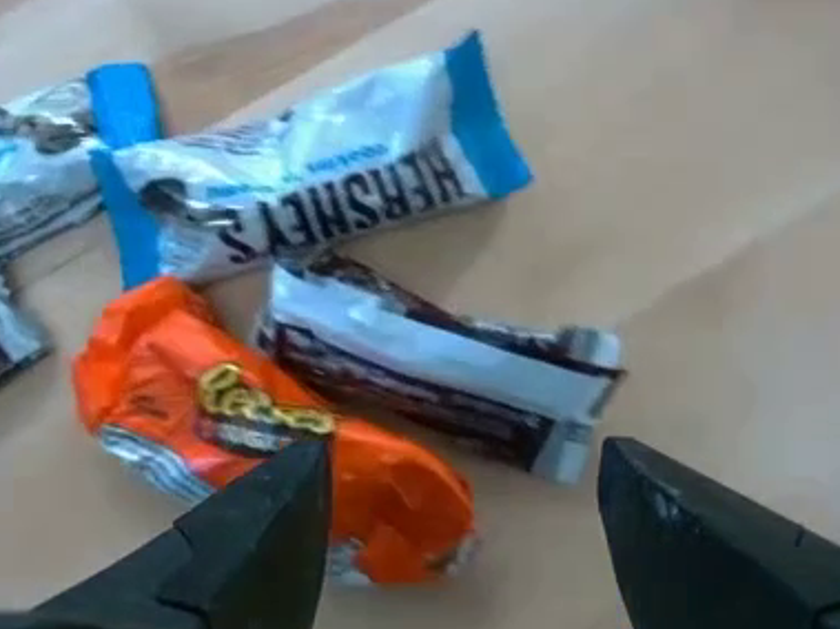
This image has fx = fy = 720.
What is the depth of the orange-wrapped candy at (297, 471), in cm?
14.2
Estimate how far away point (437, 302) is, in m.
0.154
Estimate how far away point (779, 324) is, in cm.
14.7
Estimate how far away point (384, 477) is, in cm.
12.7
